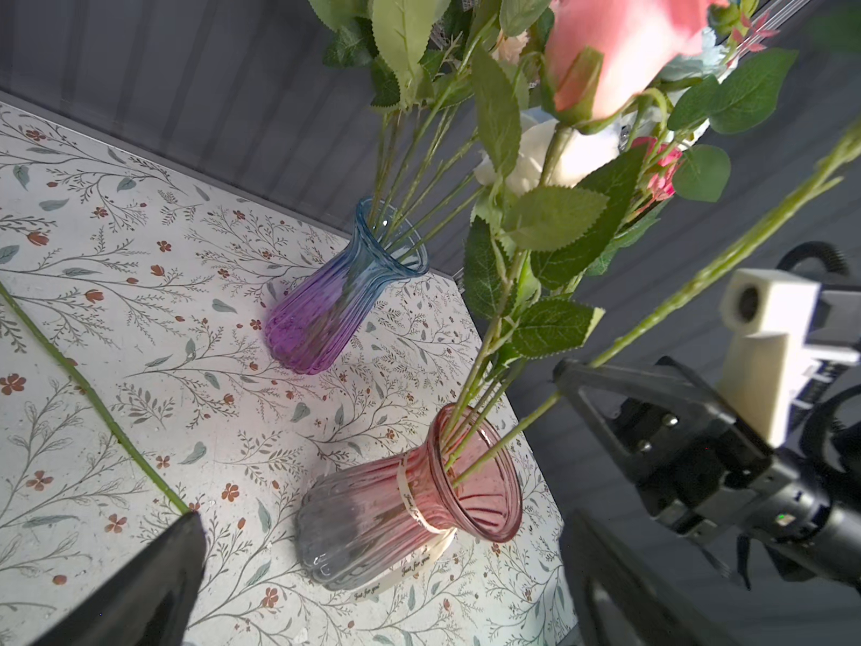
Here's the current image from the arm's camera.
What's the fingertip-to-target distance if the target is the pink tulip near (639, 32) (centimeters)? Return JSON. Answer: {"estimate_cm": 17}
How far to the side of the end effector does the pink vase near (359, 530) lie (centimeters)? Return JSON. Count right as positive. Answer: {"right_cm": -2}
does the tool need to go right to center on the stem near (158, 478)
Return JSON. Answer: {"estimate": false}
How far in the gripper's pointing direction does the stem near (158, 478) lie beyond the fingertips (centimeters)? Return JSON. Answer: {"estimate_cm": 17}
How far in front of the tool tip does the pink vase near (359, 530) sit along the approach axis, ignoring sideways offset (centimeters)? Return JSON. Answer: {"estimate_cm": 15}
